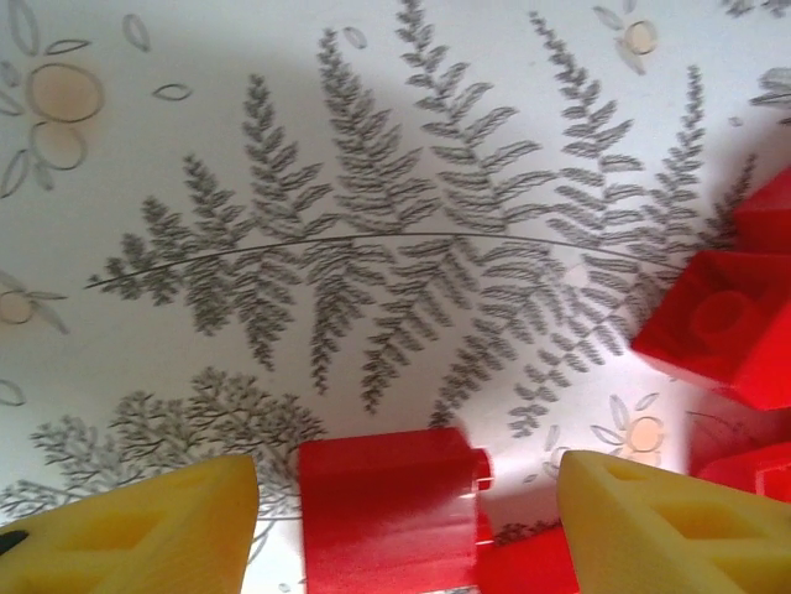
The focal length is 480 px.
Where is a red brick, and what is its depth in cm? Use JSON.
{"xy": [388, 515], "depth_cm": 10.3}
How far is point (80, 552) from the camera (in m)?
0.059
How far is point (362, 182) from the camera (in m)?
0.105
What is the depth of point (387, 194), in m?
0.107
